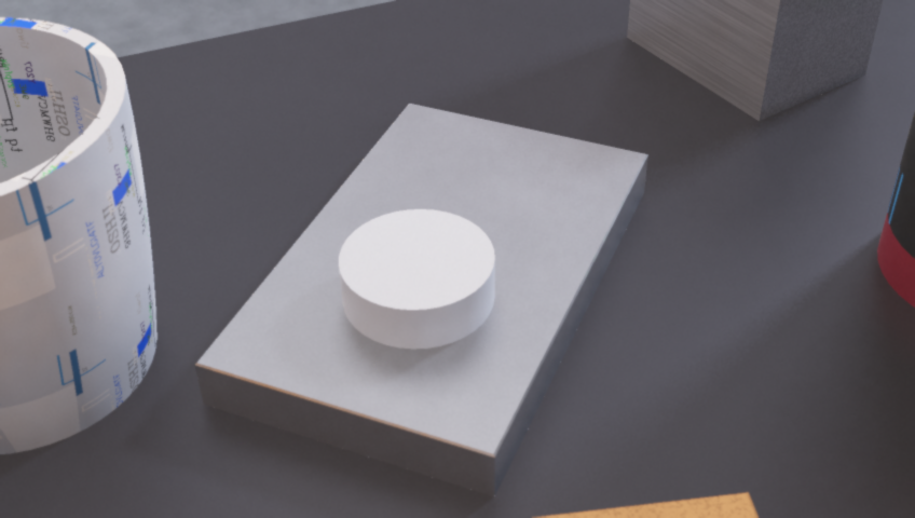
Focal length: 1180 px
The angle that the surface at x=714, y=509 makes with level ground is 0 degrees.
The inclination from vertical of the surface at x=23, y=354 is 5 degrees.
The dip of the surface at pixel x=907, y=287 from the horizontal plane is 90 degrees.
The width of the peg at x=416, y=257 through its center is 4.2 centimetres.
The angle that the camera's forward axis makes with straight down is 50 degrees.
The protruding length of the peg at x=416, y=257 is 1.4 centimetres.
